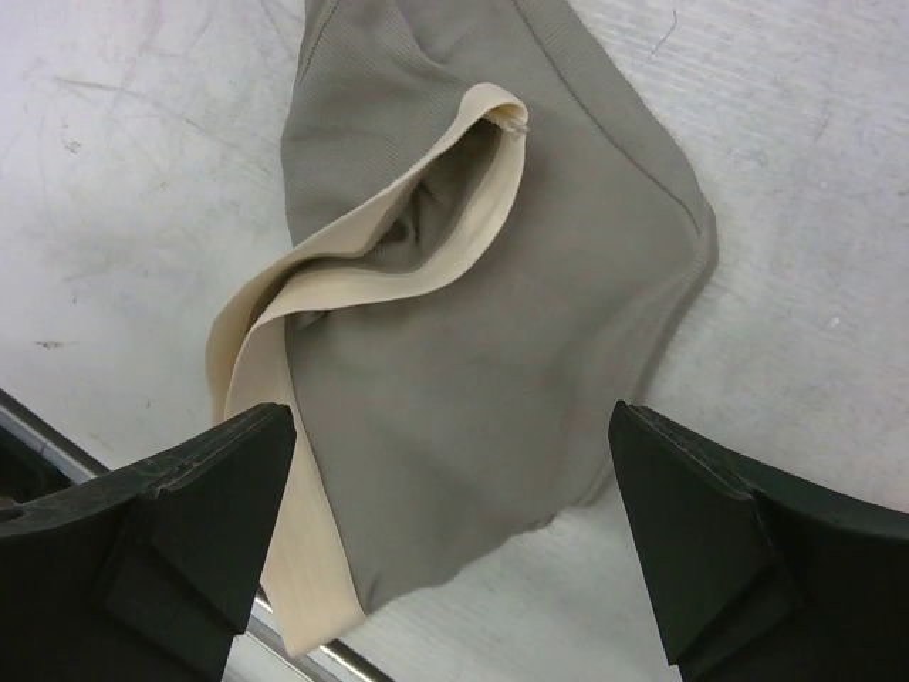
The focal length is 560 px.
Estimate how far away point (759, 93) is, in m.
0.206
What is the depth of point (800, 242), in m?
0.202
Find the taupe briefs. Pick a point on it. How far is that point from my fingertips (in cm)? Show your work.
Where the fingertips would meet: pixel (440, 409), depth ≈ 14.9 cm
Taupe briefs: pixel (524, 341), depth ≈ 22.2 cm
Ahead = object depth - fingertip depth = 22.2 - 14.9 = 7.3 cm
Right of the fingertips ≈ 3.2 cm
Down from the fingertips ≈ -1.8 cm
Distance = √(ahead² + right² + down²) = √(7.3² + 3.2² + (-1.8)²) = 8.2 cm
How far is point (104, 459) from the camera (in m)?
0.285
